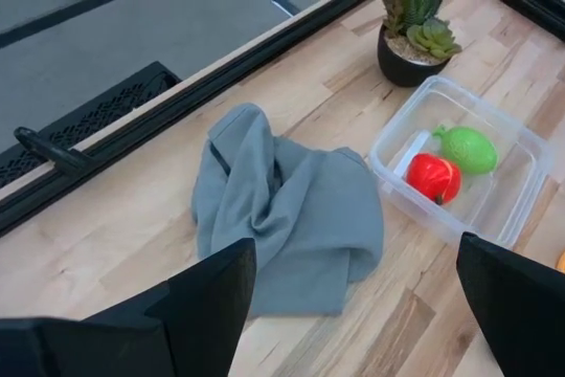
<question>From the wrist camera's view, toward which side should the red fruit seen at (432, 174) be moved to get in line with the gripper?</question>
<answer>left</answer>
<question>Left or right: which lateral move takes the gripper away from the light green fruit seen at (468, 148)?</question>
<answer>left</answer>
